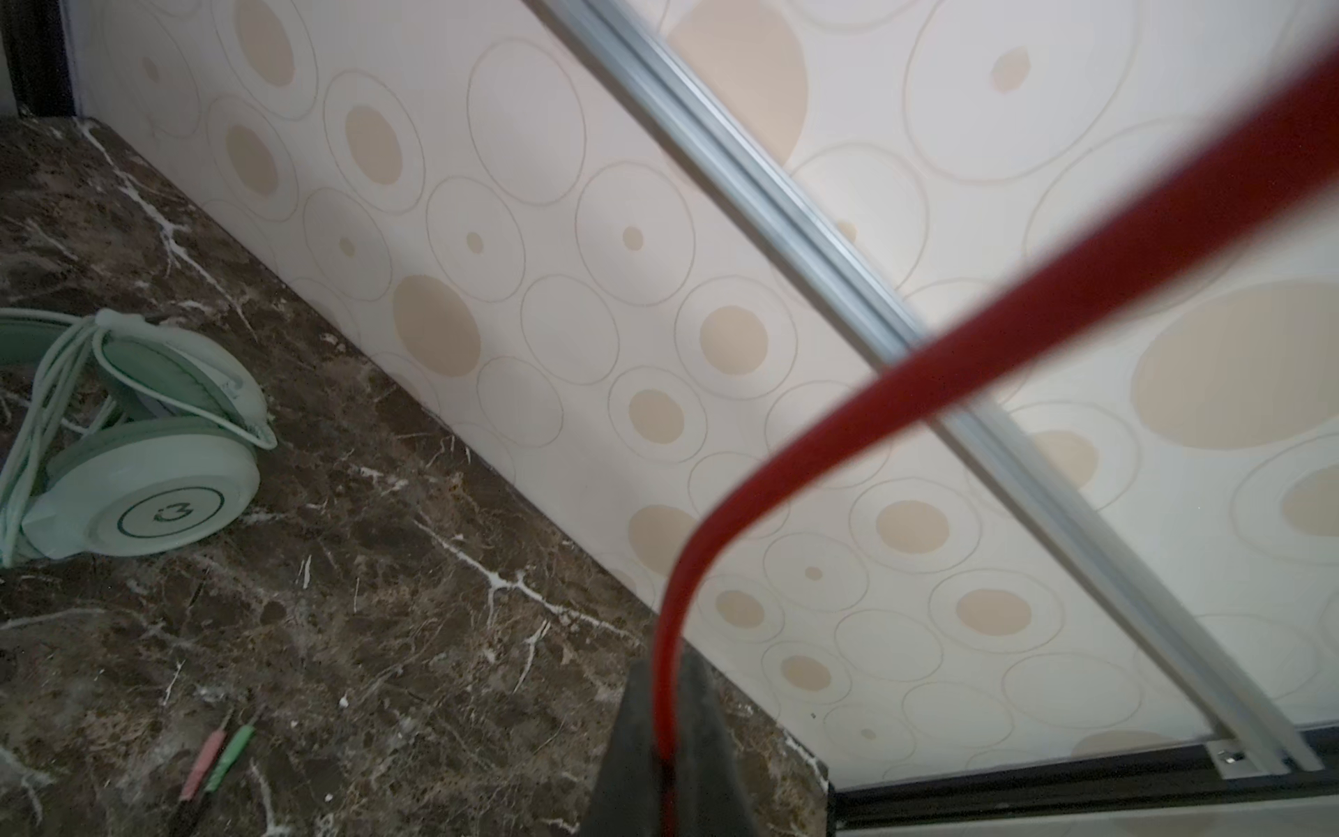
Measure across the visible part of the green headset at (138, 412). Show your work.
Real span ≈ 16.2 cm
Endpoints: (138, 316), (138, 554)
Apparent span = 554 − 316 = 238 px
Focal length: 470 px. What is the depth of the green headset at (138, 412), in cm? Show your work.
Depth = focal length × real span / apparent span = 470 × 16.2 / 238 = 32.0 cm
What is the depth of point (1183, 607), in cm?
35.0
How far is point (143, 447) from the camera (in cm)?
29.6
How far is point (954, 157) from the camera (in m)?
0.281
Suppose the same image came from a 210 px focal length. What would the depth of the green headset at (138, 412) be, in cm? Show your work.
Depth = focal length × real span / apparent span = 210 × 16.2 / 238 = 14.3 cm
